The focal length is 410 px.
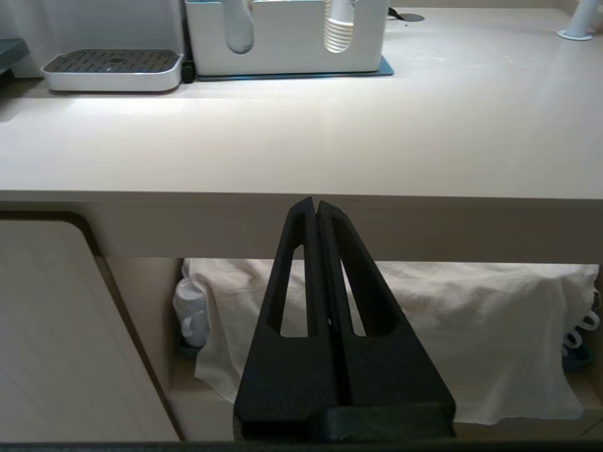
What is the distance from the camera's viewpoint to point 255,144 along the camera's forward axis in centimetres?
47.5

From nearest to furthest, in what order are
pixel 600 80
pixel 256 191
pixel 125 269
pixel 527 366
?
pixel 256 191, pixel 125 269, pixel 600 80, pixel 527 366

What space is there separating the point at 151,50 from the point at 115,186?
30.9cm

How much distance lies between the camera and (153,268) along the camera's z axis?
651mm

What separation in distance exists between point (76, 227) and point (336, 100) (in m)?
0.363

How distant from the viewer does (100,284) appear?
1.610 feet

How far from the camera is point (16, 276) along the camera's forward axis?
48.0cm

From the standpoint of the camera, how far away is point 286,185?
0.419 metres

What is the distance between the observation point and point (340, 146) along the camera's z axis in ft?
1.563

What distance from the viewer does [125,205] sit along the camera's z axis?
41.7cm

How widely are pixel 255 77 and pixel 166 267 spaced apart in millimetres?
353

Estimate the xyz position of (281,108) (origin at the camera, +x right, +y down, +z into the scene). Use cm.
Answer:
(-2.7, -15.5, 54.4)

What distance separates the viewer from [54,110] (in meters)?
0.531

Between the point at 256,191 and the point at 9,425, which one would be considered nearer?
the point at 256,191

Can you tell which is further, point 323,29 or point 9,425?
point 9,425

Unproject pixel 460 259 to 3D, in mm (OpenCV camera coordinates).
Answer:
(178, 38, 474)

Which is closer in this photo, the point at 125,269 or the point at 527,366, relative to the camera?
the point at 125,269

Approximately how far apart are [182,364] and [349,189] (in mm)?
553

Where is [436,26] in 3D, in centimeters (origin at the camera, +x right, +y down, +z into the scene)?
(26.3, -39.0, 82.1)

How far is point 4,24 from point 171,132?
0.298 meters

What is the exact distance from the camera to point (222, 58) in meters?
0.593

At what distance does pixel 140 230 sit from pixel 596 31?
0.903m

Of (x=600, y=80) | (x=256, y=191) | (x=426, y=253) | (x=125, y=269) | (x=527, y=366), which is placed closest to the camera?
(x=256, y=191)
